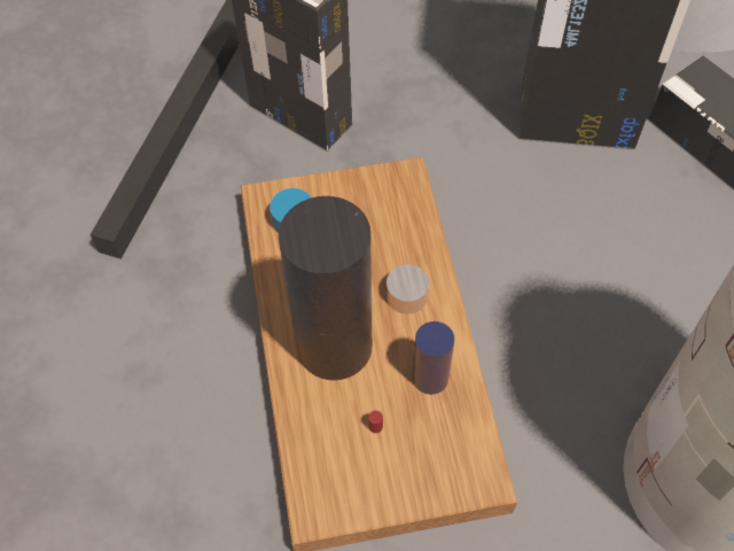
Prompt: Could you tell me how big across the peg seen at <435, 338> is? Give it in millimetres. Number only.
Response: 12

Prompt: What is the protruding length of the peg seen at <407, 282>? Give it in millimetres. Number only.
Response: 9

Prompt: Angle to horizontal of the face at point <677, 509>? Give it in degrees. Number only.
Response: 90

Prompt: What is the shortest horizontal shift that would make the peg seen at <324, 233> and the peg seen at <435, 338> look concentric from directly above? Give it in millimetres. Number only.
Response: 34

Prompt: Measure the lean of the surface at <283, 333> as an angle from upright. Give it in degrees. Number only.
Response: 90

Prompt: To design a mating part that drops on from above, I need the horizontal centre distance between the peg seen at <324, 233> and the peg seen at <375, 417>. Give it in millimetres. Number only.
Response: 32

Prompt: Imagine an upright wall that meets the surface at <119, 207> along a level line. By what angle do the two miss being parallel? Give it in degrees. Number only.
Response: 90

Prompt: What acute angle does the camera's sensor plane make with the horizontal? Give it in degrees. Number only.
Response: 31

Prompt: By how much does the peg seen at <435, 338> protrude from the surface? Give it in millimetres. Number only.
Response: 28

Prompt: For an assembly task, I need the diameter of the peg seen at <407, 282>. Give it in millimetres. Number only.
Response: 14

